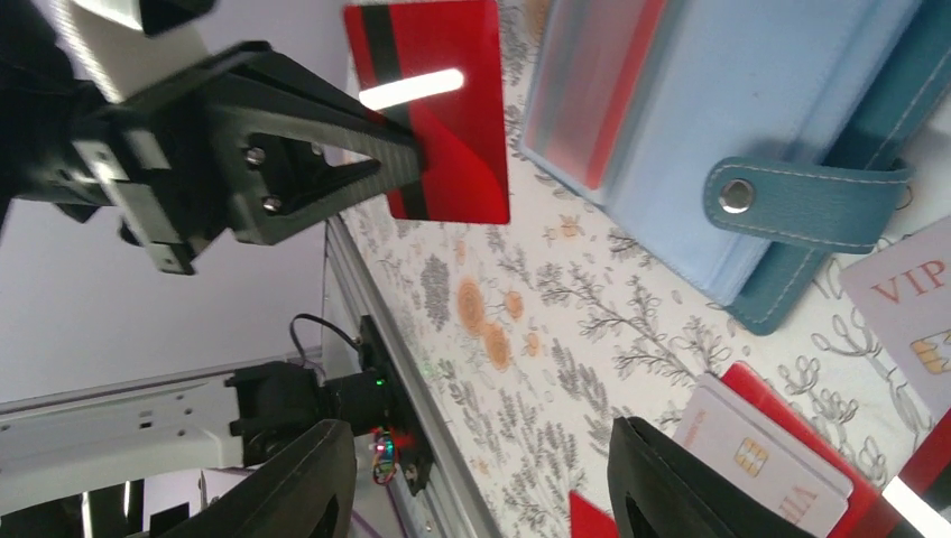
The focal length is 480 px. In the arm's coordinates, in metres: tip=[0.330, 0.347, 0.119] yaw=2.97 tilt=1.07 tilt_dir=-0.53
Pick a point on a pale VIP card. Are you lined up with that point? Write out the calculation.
Pale VIP card: pixel (896, 286)
Going straight down, the gripper lands at: (799, 354)
Gap right in the picture: about 0.023 m
Gap up in the picture: about 0.024 m
Picture right, in the arm's axes = (cos(yaw), sin(yaw)) = (cos(2.97), sin(2.97)) = (-0.985, 0.171)
Picture up, in the arm's axes = (-sin(yaw), cos(yaw)) = (-0.171, -0.985)
Move = gap right * picture right + gap up * picture up = 0.023 * (-0.985, 0.171) + 0.024 * (-0.171, -0.985) = (-0.027, -0.020) m
New position = tip + move = (0.330, 0.347) + (-0.027, -0.020) = (0.303, 0.327) m
Length of the move = sqrt((-0.027)^2 + (-0.020)^2) = 0.034 m
Lined up (within 0.02 m)? 0.034 >= 0.02, so no
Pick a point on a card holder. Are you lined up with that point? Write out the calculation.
Card holder: pixel (820, 207)
Going straight down, the gripper lands at: (799, 354)
Gap right in the picture: about 0.013 m
Gap up in the picture: about 0.045 m
Picture right, in the arm's axes = (cos(yaw), sin(yaw)) = (cos(2.97), sin(2.97)) = (-0.985, 0.171)
Picture up, in the arm's axes = (-sin(yaw), cos(yaw)) = (-0.171, -0.985)
Move = gap right * picture right + gap up * picture up = 0.013 * (-0.985, 0.171) + 0.045 * (-0.171, -0.985) = (-0.020, -0.042) m
New position = tip + move = (0.330, 0.347) + (-0.020, -0.042) = (0.310, 0.305) m
Length of the move = sqrt((-0.020)^2 + (-0.042)^2) = 0.047 m
Lined up (within 0.02 m)? 0.047 >= 0.02, so no
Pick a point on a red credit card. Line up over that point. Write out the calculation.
Red credit card: pixel (427, 39)
Going straight down, the gripper lands at: (799, 354)
Gap right in the picture: about -0.079 m
Gap up in the picture: about 0.103 m
Picture right, in the arm's axes = (cos(yaw), sin(yaw)) = (cos(2.97), sin(2.97)) = (-0.985, 0.171)
Picture up, in the arm's axes = (-sin(yaw), cos(yaw)) = (-0.171, -0.985)
Move = gap right * picture right + gap up * picture up = -0.079 * (-0.985, 0.171) + 0.103 * (-0.171, -0.985) = (0.060, -0.115) m
New position = tip + move = (0.330, 0.347) + (0.060, -0.115) = (0.390, 0.232) m
Length of the move = sqrt(0.060^2 + (-0.115)^2) = 0.130 m
Lined up already (within 0.02 m)? 0.130 >= 0.02, so no
